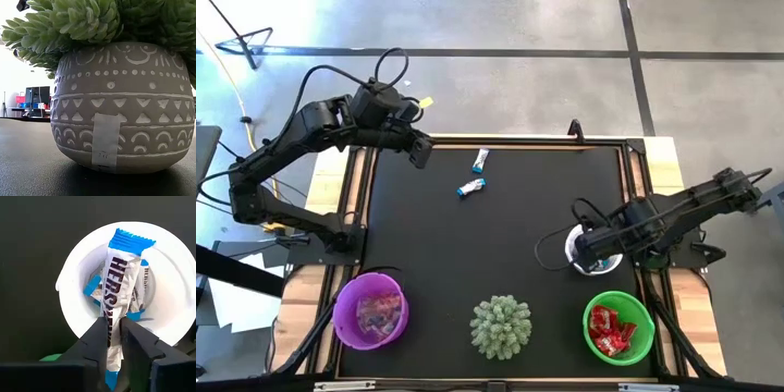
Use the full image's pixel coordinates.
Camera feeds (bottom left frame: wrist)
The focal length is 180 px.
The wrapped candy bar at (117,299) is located 2.1 cm from the end effector's fingertips.
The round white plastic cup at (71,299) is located 10.2 cm from the end effector's fingertips.
